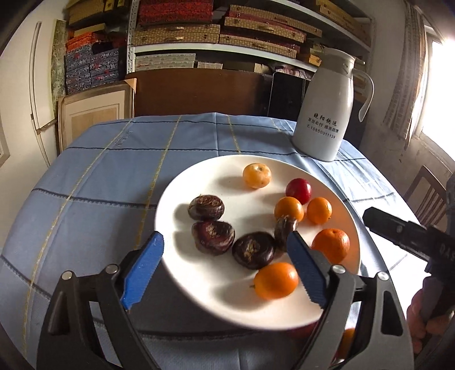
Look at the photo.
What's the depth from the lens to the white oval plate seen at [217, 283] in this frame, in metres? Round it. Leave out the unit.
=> 0.15
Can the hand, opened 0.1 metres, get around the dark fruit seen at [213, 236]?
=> yes
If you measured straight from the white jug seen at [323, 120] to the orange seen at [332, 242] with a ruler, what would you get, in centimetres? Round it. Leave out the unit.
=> 31
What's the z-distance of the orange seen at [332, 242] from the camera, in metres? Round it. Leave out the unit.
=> 0.15
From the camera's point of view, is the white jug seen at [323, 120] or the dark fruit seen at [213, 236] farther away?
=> white jug
